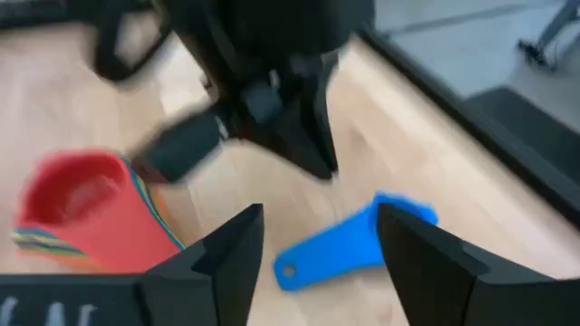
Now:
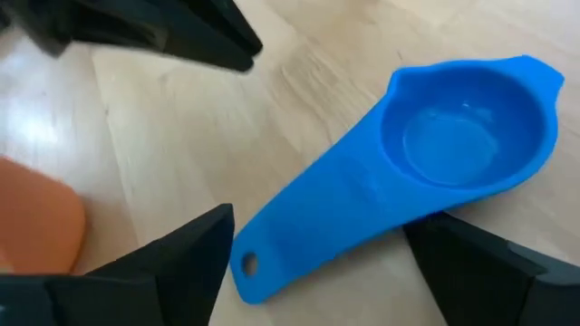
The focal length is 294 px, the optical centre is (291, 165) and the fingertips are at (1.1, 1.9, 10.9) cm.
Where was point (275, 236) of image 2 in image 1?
[307, 258]
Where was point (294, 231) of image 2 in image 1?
[319, 258]
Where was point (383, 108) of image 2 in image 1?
[368, 213]
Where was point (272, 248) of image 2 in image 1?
[304, 264]
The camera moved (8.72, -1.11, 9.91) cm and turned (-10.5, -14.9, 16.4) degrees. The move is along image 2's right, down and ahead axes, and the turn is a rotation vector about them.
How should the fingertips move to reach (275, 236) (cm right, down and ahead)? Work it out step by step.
In image 1: (307, 258)
Lens distortion: small
With the camera's turn undone = (307, 258) rotated by (10.5, 14.9, -16.4) degrees = (403, 186)
Parallax in x = 403 - 275 = 128 px
Pixels from centre = 403 - 291 = 112 px
Depth = (focal length * move right - pixels from centre * move ahead) / parallax = (294 * 8.72 - 112 * 9.91) / 128 = (2563.68 - 1109.92) / 128 = 1453.76 / 128 = 11.4 cm
Right of the camera = (x - centre x) * depth / focal length = (275 - 291) * 11.4 / 294 = -0.6 cm
Down from the camera = (y - centre y) * depth / focal length = (236 - 165) * 11.4 / 294 = 2.8 cm
From the fingertips = (right, down, depth) - fingertips = (-0.6, 2.8, 11.4) - (1.1, 1.9, 10.9) = (-1.7, 0.9, 0.5) cm
Between the fingers? yes
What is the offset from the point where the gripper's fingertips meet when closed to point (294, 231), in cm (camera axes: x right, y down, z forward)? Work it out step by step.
In image 1: (319, 258)
Lens distortion: small
With the camera's turn undone = (319, 258) rotated by (10.5, 14.9, -16.4) degrees = (415, 183)
Parallax in x = 415 - 294 = 121 px
Pixels from centre = 415 - 291 = 124 px
Depth = (focal length * move right - pixels from centre * move ahead) / parallax = (294 * 8.72 - 124 * 9.91) / 121 = (2563.68 - 1228.84) / 121 = 1334.84 / 121 = 11.0 cm
Right of the camera = (x - centre x) * depth / focal length = (294 - 291) * 11.0 / 294 = 0.1 cm
Down from the camera = (y - centre y) * depth / focal length = (231 - 165) * 11.0 / 294 = 2.5 cm
From the fingertips = (right, down, depth) - fingertips = (0.1, 2.5, 11.0) - (1.1, 1.9, 10.9) = (-1.0, 0.6, 0.1) cm
Between the fingers? yes
